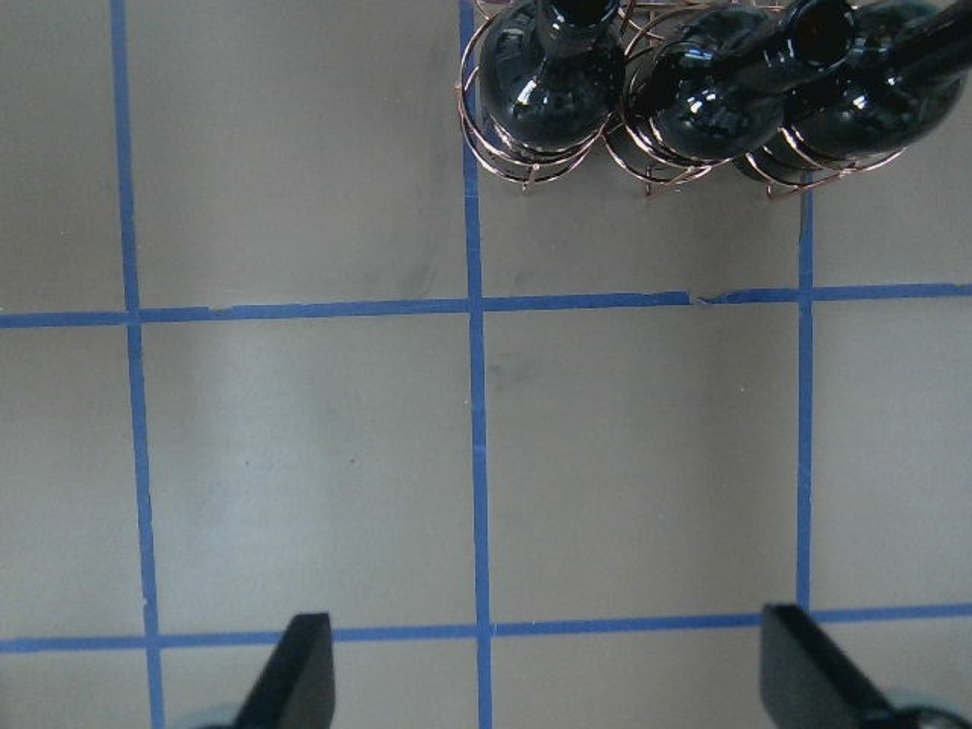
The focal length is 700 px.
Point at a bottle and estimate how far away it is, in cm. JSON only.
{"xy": [552, 37], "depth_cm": 25.8}
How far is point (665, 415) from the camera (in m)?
0.509
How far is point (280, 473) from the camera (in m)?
0.509
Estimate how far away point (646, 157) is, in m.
0.439
